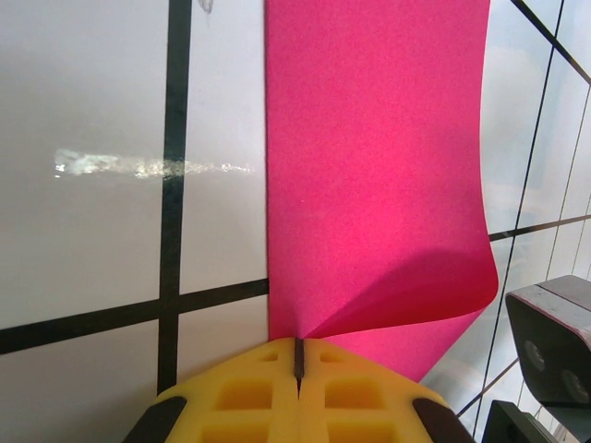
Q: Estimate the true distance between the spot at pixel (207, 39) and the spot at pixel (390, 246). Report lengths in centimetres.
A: 7.9 cm
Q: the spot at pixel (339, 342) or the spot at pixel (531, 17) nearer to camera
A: the spot at pixel (339, 342)
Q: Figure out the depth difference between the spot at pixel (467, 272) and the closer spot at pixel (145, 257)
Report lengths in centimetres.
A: 9.8 cm
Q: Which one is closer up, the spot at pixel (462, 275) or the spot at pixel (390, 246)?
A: the spot at pixel (390, 246)
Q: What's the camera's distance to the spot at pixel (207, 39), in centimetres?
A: 6.4 cm
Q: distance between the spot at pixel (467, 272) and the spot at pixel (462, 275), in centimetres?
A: 0.6 cm
